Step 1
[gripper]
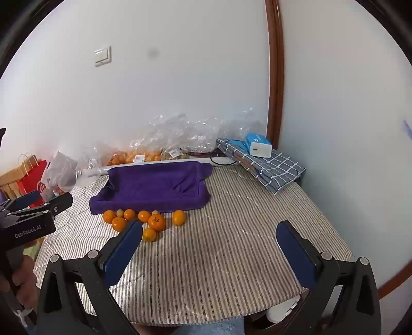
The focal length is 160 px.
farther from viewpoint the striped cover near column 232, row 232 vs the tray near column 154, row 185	the tray
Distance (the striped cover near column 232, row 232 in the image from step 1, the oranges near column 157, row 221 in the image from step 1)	18 cm
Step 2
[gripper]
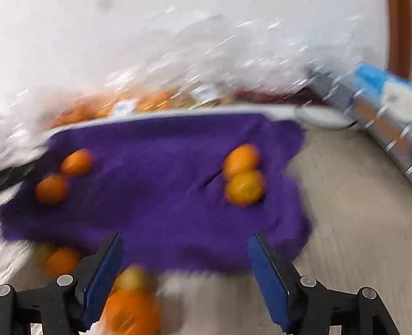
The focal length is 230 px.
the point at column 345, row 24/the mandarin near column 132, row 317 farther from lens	the point at column 345, row 24
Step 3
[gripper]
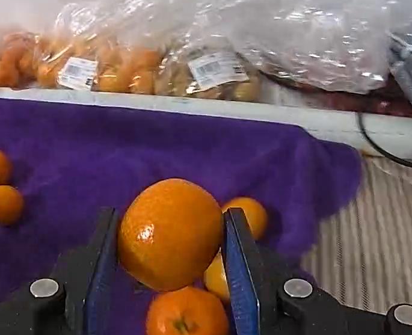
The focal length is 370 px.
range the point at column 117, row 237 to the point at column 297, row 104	29 cm
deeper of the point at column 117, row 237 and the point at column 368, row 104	the point at column 368, row 104
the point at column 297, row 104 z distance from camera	36 cm
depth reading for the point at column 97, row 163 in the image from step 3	32 cm
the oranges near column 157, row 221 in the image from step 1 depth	35 cm
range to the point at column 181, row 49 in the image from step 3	39 cm
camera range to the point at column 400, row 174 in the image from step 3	30 cm
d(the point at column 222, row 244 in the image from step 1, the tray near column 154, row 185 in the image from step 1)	30 cm
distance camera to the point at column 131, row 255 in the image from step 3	11 cm
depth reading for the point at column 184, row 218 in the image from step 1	38 cm
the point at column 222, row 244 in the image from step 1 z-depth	33 cm
